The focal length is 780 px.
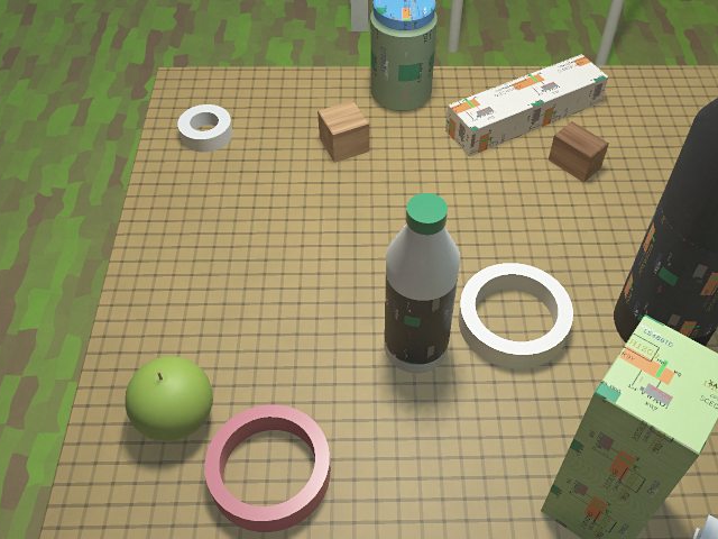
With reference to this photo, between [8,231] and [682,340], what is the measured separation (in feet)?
4.92

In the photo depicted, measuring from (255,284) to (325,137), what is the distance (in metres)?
0.20

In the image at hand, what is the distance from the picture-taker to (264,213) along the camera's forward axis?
2.673 ft

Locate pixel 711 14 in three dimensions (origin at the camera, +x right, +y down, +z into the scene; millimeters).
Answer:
(973, -705, 2110)

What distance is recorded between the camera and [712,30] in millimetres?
2062

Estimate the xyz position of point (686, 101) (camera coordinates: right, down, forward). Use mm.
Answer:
(392, -201, 918)

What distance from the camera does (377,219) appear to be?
2.650 feet

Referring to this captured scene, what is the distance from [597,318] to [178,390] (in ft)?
1.27

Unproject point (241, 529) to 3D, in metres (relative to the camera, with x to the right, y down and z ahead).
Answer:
(-0.091, 0.203, 0.610)

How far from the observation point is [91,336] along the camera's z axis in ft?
2.37

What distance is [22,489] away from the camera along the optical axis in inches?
51.22

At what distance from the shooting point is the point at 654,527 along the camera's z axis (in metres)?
0.60

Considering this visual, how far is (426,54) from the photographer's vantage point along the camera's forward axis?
85.5 cm

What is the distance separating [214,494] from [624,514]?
303mm

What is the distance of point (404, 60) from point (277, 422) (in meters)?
0.42

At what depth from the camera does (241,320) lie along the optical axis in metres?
0.73

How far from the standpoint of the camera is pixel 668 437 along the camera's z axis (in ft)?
1.46
